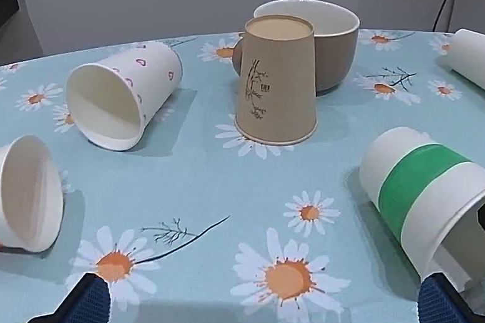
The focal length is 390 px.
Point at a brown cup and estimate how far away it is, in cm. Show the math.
Position in the image: (274, 105)
Opposite edges: (275, 15), (275, 144)
Size in pixels = 144 − 15 = 129 px
Real size ≈ 10.1 cm
Depth = focal length × real size / size in pixels = 390 × 10.1 / 129 = 30.5 cm
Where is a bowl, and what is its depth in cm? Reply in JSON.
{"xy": [341, 37], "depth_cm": 30.7}
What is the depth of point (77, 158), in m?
0.288
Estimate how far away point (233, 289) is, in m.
0.209
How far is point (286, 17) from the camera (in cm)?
28.3
